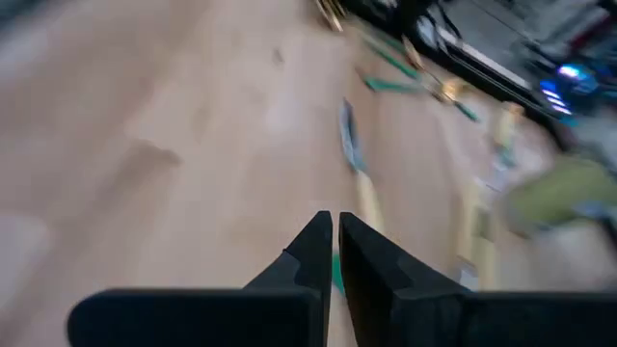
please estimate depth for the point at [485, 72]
59.4cm
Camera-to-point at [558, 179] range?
33.4cm
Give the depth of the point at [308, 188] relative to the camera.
26.4cm
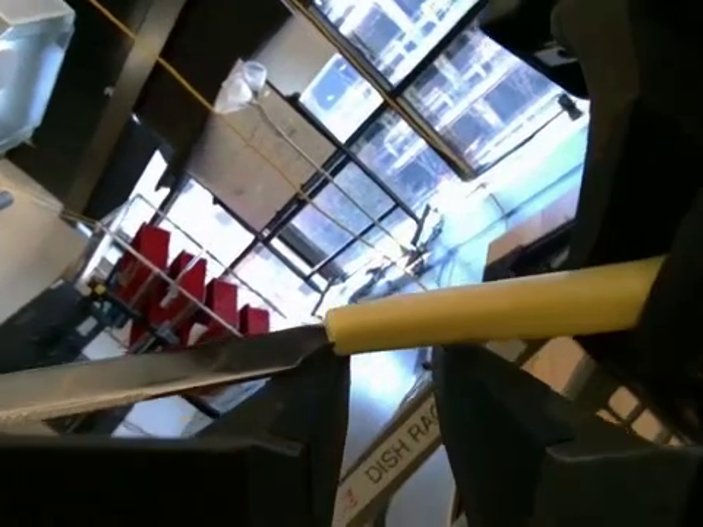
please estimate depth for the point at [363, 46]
298.5cm
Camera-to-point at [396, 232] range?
351.8cm
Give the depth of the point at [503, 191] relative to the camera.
283.3cm
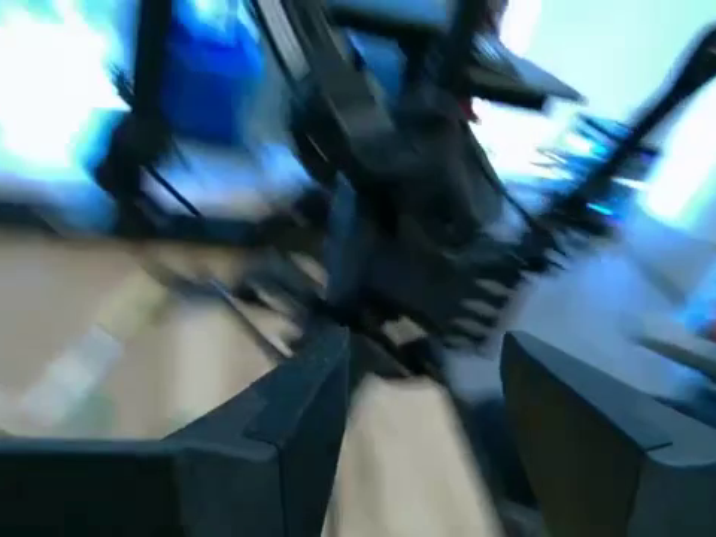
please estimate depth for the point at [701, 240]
304.7cm
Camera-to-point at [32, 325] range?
49.2cm
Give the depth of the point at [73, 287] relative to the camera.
54.6cm
